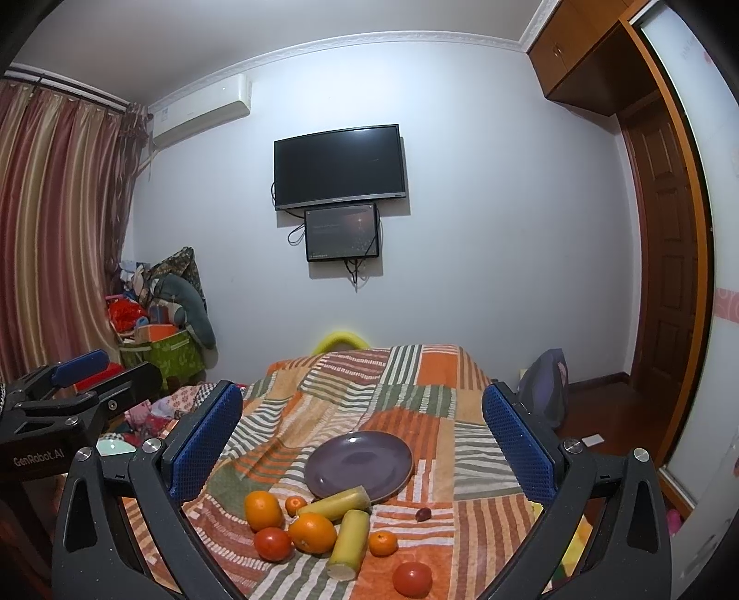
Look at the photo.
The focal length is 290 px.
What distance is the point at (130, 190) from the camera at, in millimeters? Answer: 1587 millimeters
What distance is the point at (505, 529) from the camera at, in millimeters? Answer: 264 millimeters
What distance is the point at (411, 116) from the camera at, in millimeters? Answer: 1387 millimeters
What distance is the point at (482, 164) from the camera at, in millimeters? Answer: 1388 millimeters
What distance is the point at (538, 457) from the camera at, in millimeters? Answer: 68 millimeters
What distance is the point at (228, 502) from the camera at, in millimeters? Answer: 352 millimeters
